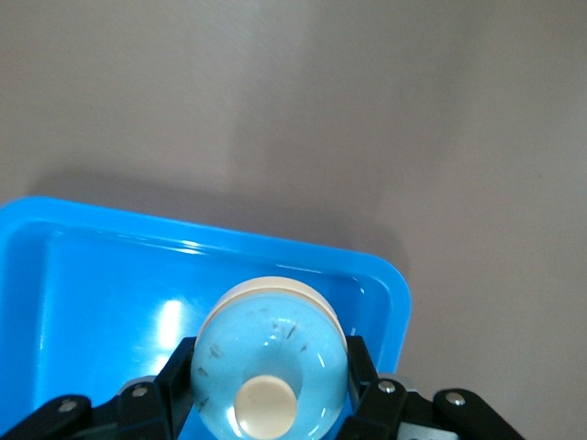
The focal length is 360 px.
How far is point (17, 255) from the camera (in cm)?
21.0
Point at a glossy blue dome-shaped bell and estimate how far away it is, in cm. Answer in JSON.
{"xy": [270, 364], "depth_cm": 11.7}
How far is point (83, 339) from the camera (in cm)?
24.1
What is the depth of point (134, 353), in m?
0.246
